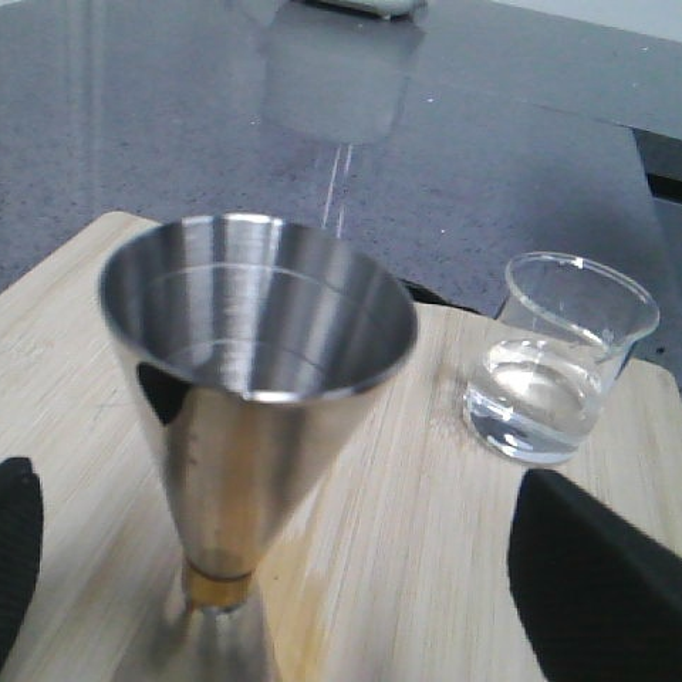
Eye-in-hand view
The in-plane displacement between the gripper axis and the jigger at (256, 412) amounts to 3 millimetres left and 26 millimetres up.
